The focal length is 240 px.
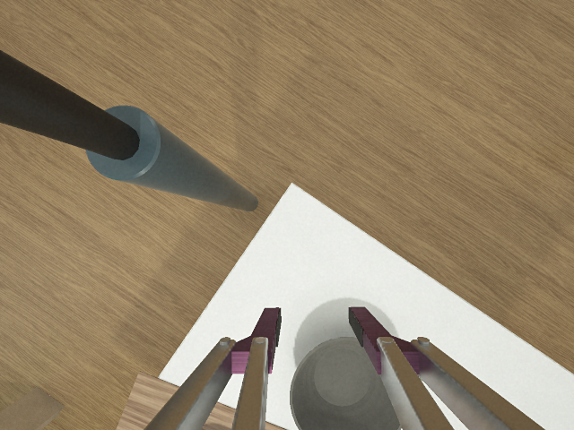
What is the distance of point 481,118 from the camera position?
4.090ft

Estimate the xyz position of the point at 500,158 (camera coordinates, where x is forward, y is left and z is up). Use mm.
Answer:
(1241, -1083, 290)

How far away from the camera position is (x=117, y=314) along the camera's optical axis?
1228mm

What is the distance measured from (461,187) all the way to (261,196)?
101.5 cm

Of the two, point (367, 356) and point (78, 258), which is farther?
point (78, 258)

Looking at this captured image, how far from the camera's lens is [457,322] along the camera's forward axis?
30.0cm

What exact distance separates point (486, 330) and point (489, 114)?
4.581ft

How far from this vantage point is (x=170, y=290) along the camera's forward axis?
123.0 cm

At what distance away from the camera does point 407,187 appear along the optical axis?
1.239m

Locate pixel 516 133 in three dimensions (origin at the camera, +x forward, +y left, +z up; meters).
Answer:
(1.244, -1.168, 0.418)

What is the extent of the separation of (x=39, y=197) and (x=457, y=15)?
234.2 cm

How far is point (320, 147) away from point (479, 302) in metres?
1.115

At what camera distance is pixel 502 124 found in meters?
1.246

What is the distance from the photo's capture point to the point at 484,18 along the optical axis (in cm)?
126.0

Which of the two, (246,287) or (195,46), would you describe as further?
(195,46)

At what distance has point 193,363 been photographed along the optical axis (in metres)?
0.300
